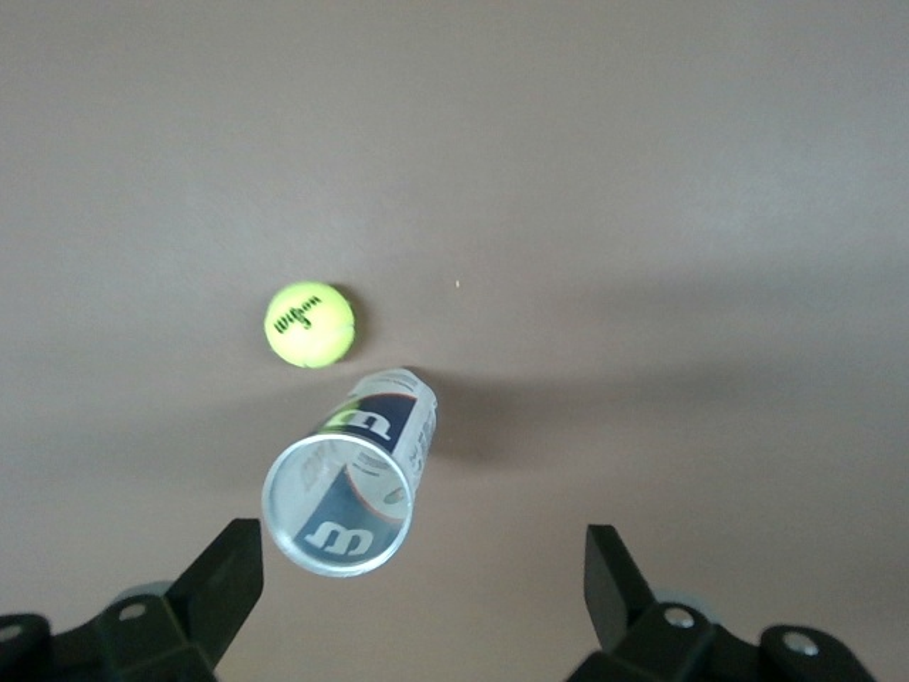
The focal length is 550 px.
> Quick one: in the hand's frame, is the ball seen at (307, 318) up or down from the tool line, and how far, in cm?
It's 6.1 centimetres up.
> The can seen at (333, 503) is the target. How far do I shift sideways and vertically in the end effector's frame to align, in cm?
Shift 6.9 centimetres to the left and 5.1 centimetres down.
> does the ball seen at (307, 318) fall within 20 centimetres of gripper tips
no
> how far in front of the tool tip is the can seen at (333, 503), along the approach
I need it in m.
0.176 metres ahead.
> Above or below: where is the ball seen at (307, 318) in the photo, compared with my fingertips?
The ball seen at (307, 318) appears above the fingertips in the photo.
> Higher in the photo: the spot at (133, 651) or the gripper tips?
The gripper tips are higher in the photo.
